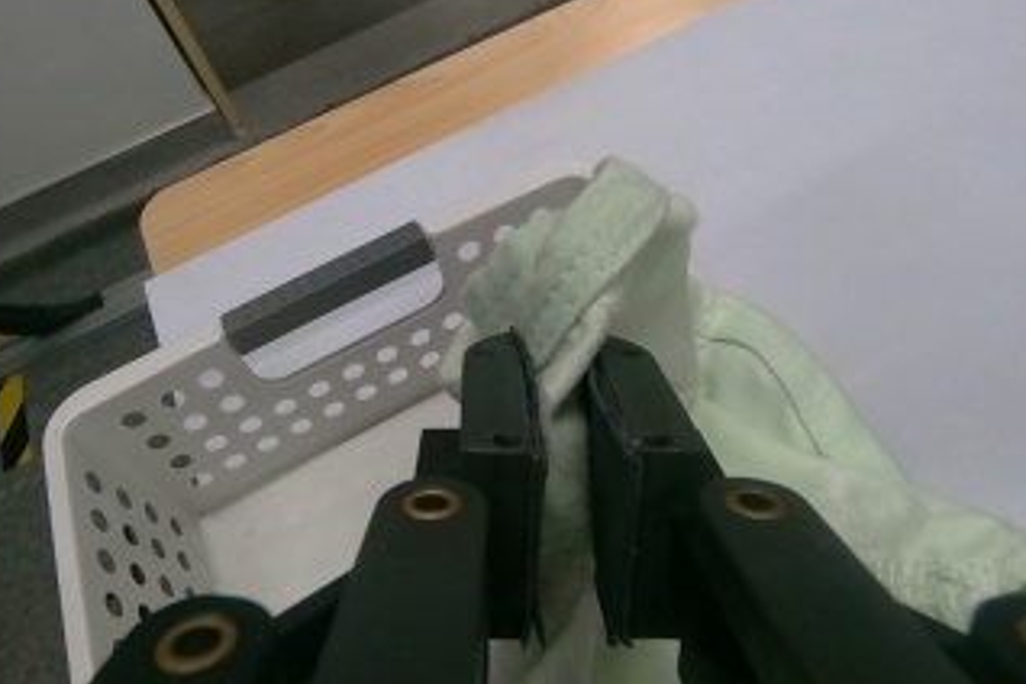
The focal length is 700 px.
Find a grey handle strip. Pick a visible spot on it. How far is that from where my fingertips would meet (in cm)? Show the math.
Where the fingertips would meet: pixel (541, 398), depth ≈ 11.4 cm
Grey handle strip: pixel (330, 282), depth ≈ 24.3 cm
Ahead = object depth - fingertip depth = 24.3 - 11.4 = 12.9 cm
Right of the fingertips ≈ -6.2 cm
Down from the fingertips ≈ -3.2 cm
Total distance = sqrt(ahead^2 + right^2 + down^2) = sqrt(12.9^2 + (-6.2)^2 + (-3.2)^2) = 14.7 cm
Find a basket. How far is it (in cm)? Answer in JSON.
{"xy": [124, 450], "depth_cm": 24.6}
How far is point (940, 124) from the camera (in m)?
0.342
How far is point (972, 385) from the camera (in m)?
0.270
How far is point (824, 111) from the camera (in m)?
0.360
